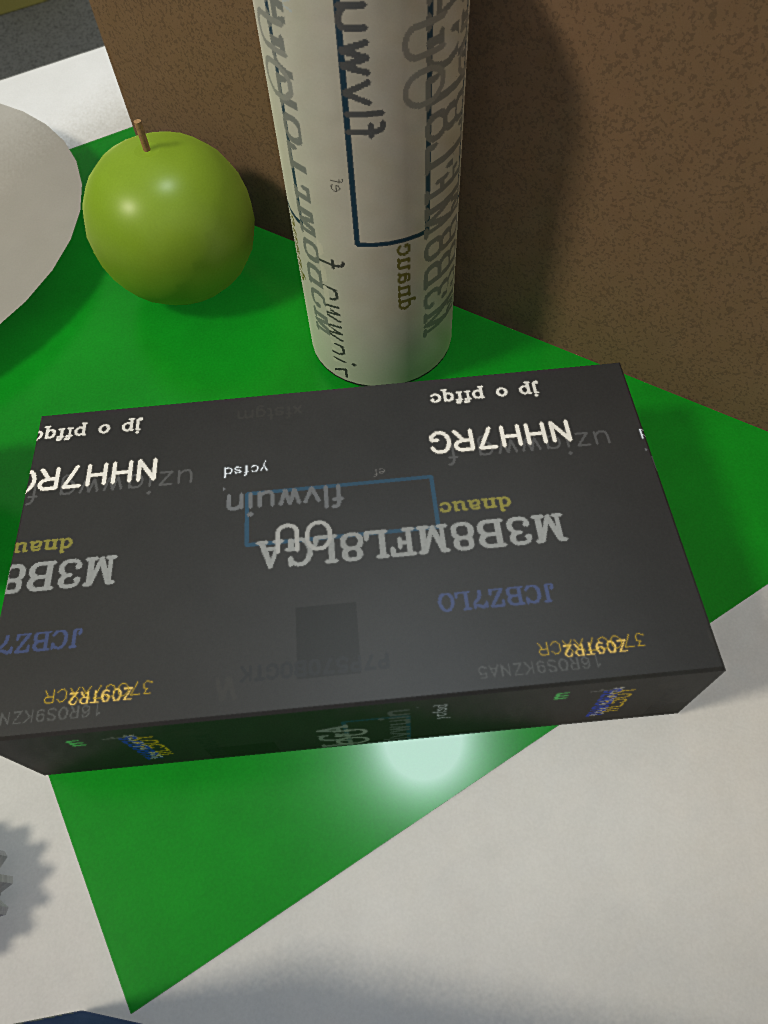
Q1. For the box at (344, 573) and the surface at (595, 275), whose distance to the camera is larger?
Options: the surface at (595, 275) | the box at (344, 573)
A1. the surface at (595, 275)

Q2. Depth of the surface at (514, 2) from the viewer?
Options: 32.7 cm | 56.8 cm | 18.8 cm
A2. 18.8 cm

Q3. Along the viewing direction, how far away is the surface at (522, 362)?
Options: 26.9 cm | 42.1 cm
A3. 26.9 cm

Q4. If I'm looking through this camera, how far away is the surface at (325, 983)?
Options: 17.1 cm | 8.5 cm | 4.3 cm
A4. 17.1 cm

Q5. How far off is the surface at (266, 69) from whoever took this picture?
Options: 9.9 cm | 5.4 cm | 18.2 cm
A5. 18.2 cm

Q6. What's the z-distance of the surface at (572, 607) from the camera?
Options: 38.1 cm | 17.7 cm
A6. 17.7 cm

